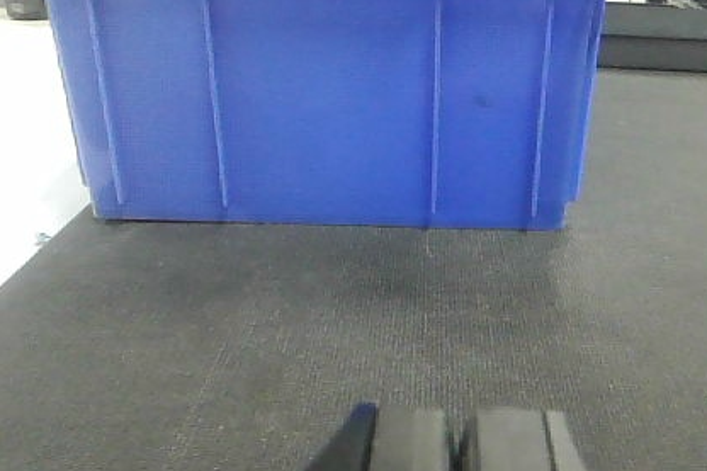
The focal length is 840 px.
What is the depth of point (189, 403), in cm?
36.1
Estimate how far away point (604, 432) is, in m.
0.353
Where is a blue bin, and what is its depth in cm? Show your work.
Position in the image: (267, 68)
Endpoints: (62, 63), (592, 77)
Size in the image = √((592 − 62)² + (77 − 63)²) = 530 px
Actual size ≈ 31.9 cm
Distance = focal length × actual size / size in the image = 840 × 31.9 / 530 = 50.6 cm
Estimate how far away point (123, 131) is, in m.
0.522
